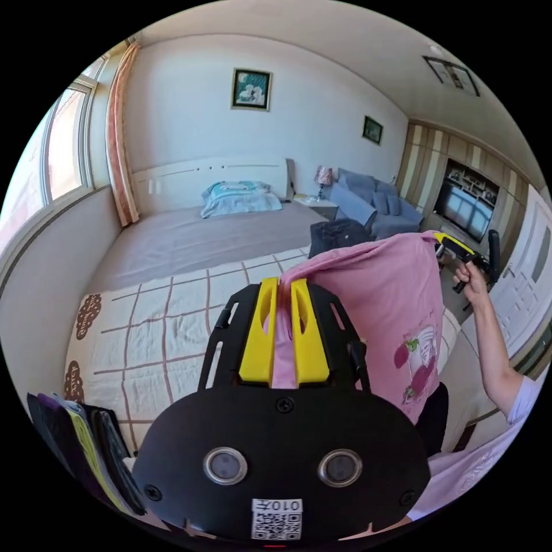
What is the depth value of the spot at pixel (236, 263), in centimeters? 88 centimeters, roughly.
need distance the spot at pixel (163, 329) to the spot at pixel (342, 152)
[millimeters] roughly 3073 millimeters
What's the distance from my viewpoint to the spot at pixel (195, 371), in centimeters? Its depth is about 44 centimeters.
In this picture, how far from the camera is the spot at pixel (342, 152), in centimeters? About 197 centimeters.
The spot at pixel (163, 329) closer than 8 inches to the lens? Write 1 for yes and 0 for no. 0
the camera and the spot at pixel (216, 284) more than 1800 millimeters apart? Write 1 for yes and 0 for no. 0
